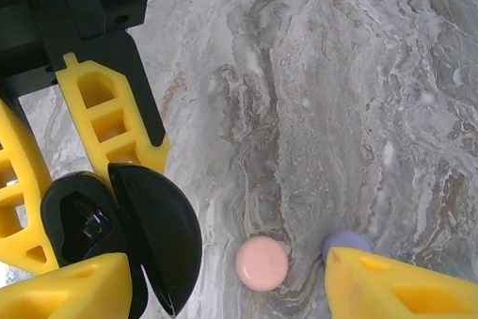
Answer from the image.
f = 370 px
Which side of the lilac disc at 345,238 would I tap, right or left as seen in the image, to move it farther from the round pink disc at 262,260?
left
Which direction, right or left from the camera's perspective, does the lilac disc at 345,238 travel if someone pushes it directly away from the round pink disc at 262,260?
right
